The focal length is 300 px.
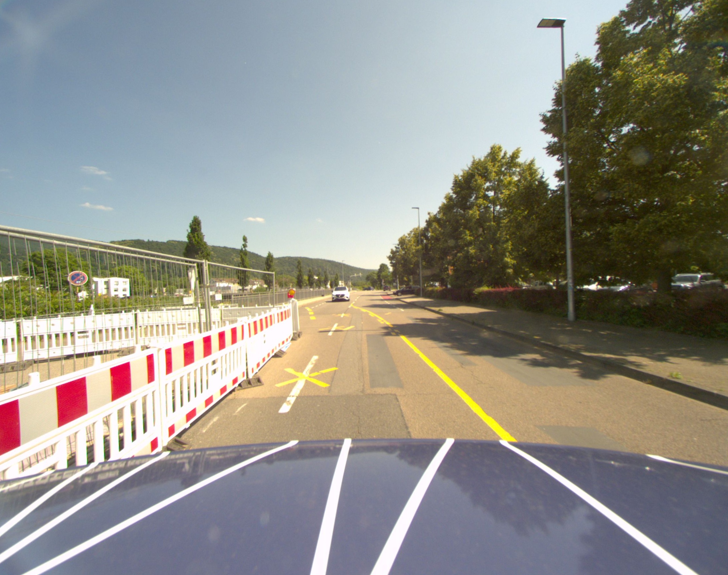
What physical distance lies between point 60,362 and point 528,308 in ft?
52.8

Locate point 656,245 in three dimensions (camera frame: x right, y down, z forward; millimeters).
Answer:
(7176, -1032, 7869)

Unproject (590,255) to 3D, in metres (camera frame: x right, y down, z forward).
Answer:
(7.45, -1.07, 10.48)

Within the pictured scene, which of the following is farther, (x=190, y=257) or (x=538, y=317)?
(x=190, y=257)

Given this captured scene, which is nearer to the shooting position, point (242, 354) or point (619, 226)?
point (242, 354)

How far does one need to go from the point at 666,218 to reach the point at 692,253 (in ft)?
6.75

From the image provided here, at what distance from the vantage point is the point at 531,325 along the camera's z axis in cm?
1072

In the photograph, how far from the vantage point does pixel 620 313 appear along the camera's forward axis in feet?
29.8

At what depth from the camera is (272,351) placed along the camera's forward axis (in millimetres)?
6547

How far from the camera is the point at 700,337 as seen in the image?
716 centimetres

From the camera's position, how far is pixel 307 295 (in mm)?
41090

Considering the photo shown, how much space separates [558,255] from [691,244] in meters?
5.70

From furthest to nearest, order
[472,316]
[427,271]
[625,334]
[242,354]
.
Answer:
[427,271]
[472,316]
[625,334]
[242,354]

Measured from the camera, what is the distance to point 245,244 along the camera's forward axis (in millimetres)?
24970

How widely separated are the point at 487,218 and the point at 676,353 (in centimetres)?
1638

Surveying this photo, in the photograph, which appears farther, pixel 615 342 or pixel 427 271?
pixel 427 271

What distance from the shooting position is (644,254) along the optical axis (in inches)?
317

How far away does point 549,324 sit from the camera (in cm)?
1090

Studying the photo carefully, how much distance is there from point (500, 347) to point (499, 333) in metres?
1.51

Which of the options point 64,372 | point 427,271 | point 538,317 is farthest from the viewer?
point 427,271

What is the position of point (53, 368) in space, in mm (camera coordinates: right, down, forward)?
(-7409, 1925, 6805)

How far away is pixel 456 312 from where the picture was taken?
1664cm

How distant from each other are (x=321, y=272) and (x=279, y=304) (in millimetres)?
32700
